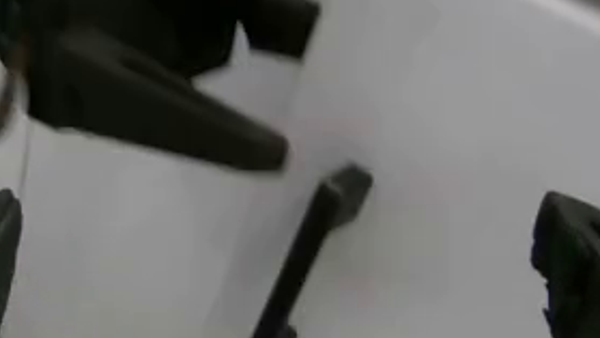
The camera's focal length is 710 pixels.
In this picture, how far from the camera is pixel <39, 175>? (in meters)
0.746 m
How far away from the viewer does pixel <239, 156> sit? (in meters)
0.216 m
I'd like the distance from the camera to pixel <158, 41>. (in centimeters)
26.2 cm
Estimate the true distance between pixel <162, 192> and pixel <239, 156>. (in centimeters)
34.0 cm
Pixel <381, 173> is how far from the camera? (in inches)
9.5 in
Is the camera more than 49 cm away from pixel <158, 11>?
nope
